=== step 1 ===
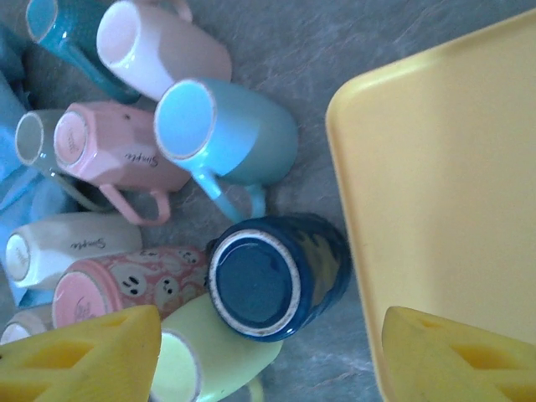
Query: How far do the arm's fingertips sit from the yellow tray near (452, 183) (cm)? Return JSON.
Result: {"value_cm": 19.9}
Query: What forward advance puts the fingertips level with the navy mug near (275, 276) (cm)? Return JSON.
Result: {"value_cm": 9.9}
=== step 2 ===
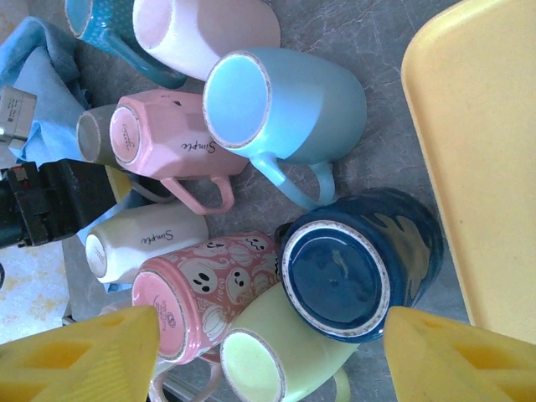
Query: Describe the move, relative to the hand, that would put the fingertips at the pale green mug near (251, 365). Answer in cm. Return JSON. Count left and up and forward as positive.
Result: {"left_cm": 1.4, "up_cm": -12.3, "forward_cm": 7.8}
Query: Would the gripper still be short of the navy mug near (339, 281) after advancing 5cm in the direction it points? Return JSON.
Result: {"value": true}
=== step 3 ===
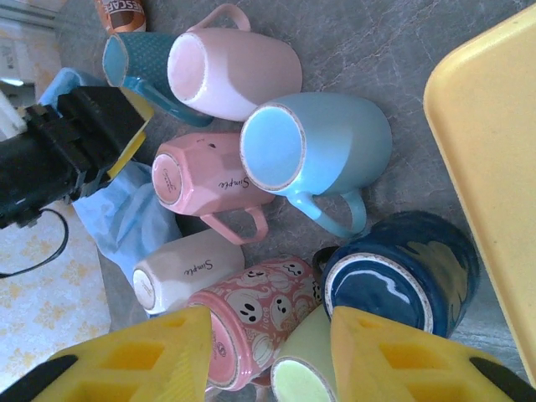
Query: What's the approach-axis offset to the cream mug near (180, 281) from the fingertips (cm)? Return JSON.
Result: {"value_cm": 19.8}
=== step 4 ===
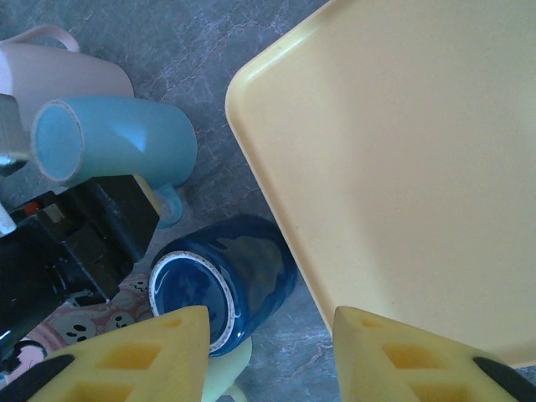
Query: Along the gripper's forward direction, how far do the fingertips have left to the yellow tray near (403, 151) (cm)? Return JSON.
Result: {"value_cm": 15.0}
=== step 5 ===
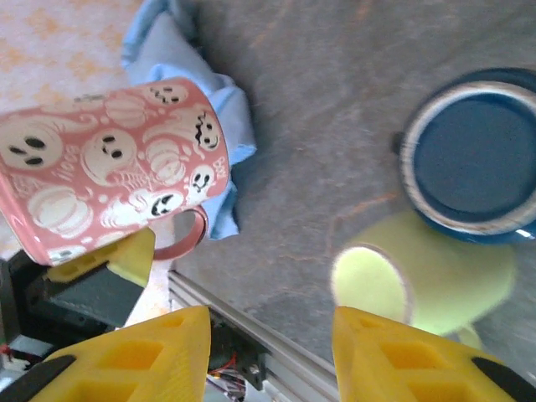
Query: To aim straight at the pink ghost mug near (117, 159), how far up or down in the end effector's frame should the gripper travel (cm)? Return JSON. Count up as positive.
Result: {"up_cm": 1.8}
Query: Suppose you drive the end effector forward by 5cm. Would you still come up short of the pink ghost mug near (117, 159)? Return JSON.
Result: {"value": true}
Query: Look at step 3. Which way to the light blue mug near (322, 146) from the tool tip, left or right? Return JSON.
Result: {"value": "right"}
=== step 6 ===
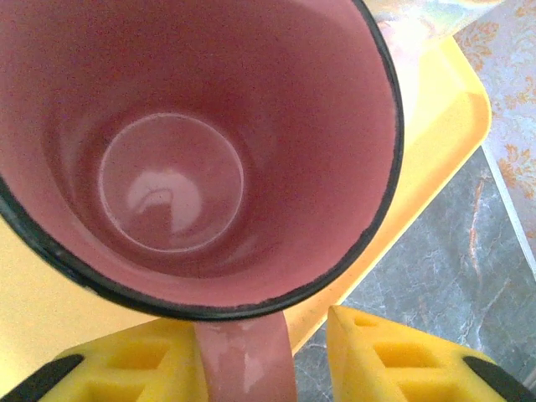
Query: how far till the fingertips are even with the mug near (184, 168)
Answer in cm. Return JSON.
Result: {"value_cm": 6.2}
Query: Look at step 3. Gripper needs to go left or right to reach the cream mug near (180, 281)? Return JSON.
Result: {"value": "left"}
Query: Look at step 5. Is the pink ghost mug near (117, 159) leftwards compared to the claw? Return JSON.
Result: {"value": true}
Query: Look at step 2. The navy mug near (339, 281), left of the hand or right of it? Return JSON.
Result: {"value": "right"}
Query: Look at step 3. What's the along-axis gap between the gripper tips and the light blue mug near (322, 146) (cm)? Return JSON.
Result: {"value_cm": 12.8}
